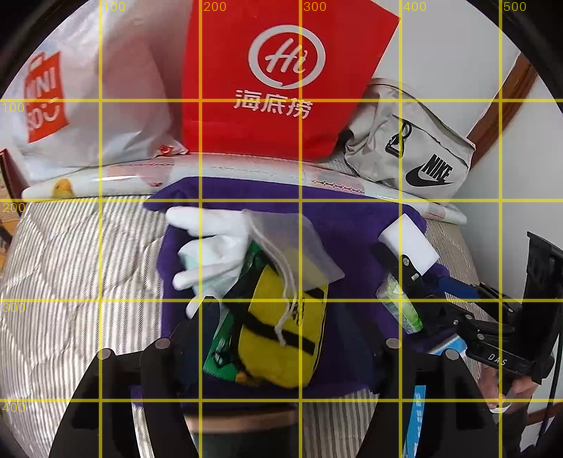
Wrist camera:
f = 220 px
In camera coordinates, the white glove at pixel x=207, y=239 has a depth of 17 centimeters.
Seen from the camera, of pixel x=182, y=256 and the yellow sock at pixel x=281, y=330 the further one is pixel x=182, y=256.
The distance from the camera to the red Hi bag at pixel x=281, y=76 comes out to 19 centimeters.
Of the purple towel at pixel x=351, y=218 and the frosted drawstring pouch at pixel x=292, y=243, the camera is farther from the purple towel.
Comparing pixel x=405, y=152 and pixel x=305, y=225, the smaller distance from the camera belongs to pixel x=305, y=225.
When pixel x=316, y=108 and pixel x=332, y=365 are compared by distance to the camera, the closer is pixel x=332, y=365.
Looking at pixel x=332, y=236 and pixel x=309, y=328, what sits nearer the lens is pixel x=309, y=328.
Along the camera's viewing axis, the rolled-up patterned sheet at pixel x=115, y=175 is 18 centimeters out.
